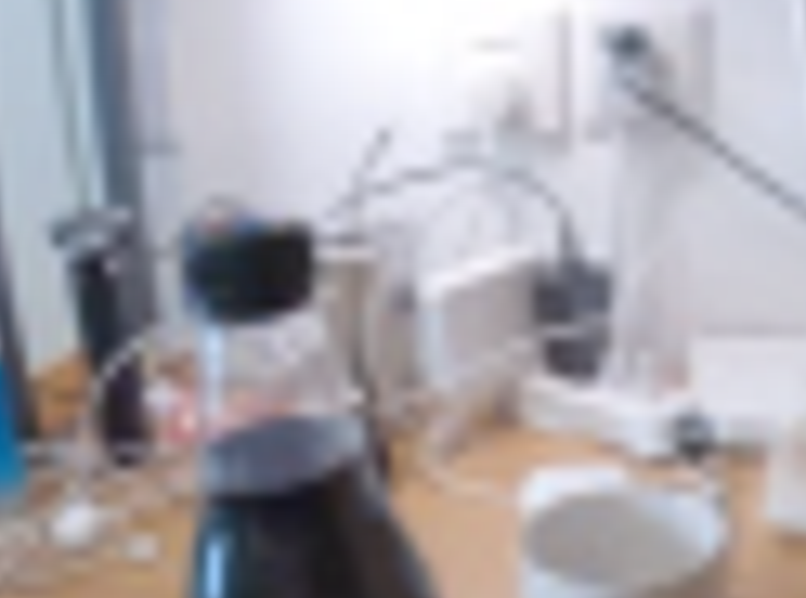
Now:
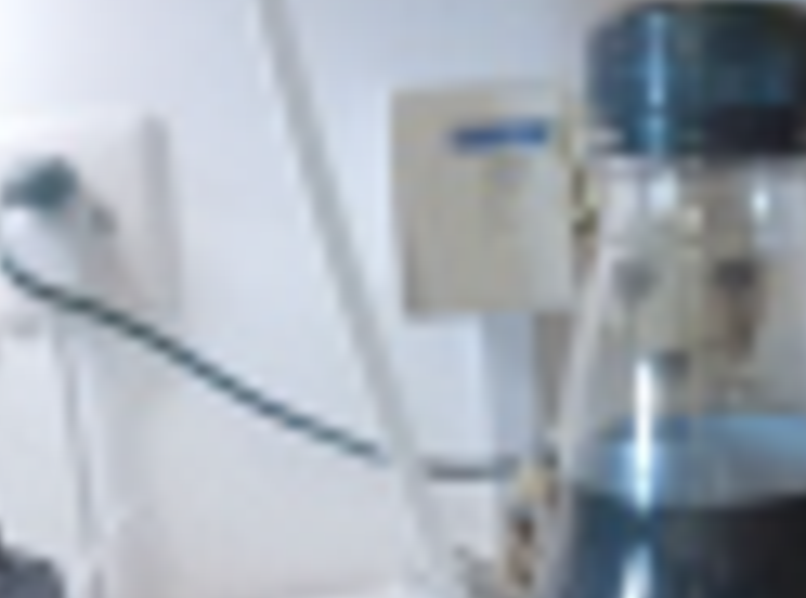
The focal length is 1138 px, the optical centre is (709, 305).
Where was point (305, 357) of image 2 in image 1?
[794, 162]
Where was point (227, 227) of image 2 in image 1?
[746, 82]
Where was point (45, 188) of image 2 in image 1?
[623, 44]
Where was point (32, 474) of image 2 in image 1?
[593, 222]
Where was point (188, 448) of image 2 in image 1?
[698, 223]
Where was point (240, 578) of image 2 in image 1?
[716, 316]
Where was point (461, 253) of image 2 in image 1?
out of view
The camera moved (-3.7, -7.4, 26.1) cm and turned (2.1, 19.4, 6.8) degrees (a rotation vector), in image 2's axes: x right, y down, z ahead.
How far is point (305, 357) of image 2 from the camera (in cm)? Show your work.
In image 1: (794, 162)
Lens distortion: too large to triangulate
Depth by eye: about 46.0 cm
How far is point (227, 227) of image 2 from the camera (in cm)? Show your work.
In image 1: (746, 82)
Lens distortion: too large to triangulate
Depth by eye: about 43.8 cm
